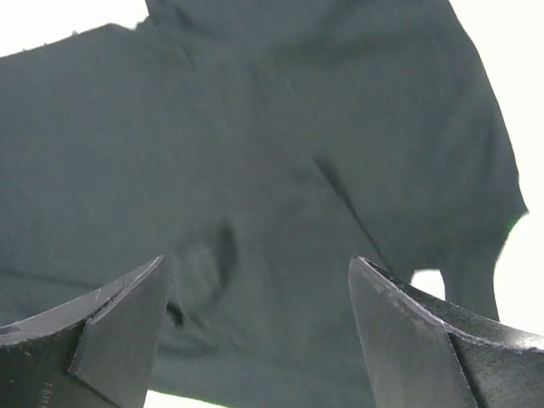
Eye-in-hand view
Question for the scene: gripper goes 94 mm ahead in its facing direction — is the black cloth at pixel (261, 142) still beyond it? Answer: yes
